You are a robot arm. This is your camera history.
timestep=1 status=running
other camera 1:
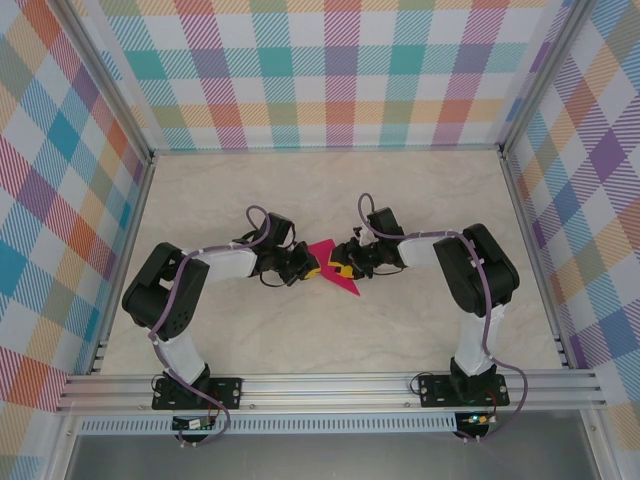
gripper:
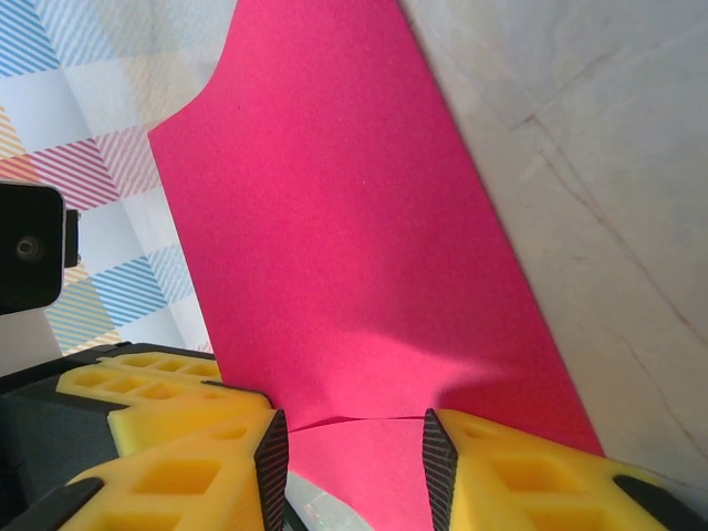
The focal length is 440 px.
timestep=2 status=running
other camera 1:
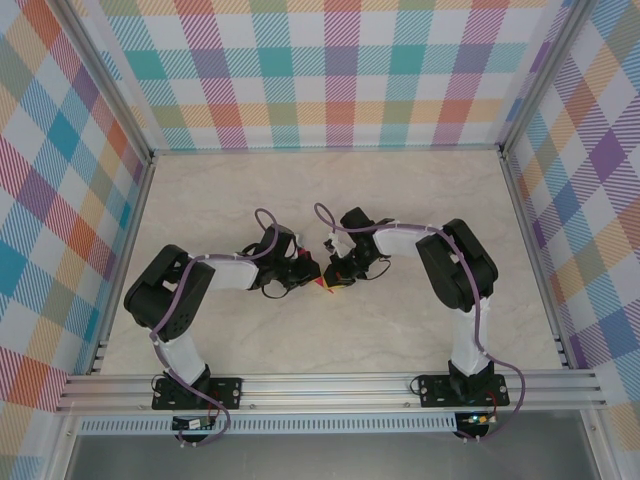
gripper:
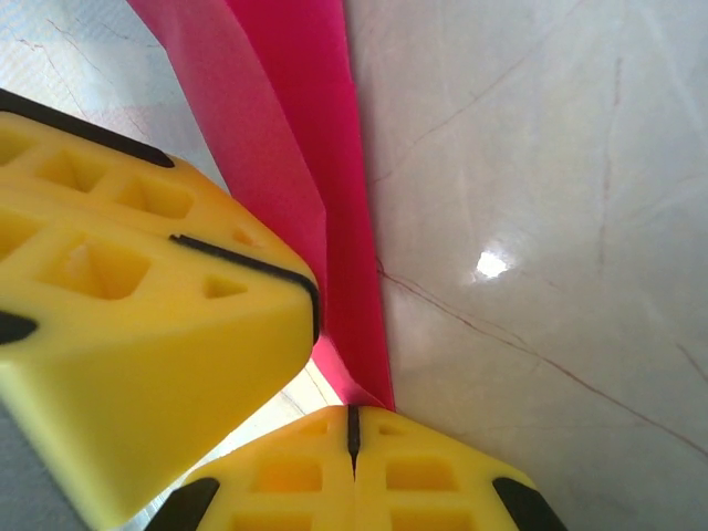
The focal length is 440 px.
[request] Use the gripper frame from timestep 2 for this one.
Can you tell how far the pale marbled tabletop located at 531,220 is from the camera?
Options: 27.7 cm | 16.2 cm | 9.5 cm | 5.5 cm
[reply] 5.5 cm
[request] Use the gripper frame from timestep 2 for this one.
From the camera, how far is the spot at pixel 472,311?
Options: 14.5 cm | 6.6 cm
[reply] 6.6 cm
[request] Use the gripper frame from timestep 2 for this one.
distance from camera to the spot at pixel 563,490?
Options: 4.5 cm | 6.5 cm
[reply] 6.5 cm
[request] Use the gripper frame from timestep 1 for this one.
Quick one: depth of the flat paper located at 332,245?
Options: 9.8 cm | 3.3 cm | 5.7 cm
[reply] 9.8 cm
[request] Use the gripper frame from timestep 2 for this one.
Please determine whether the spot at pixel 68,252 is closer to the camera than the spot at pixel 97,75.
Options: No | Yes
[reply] Yes
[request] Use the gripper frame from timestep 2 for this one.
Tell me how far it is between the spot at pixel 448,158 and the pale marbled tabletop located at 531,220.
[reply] 1.4 cm
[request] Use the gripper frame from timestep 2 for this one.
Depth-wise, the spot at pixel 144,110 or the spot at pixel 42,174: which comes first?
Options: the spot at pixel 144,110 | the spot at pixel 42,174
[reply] the spot at pixel 42,174
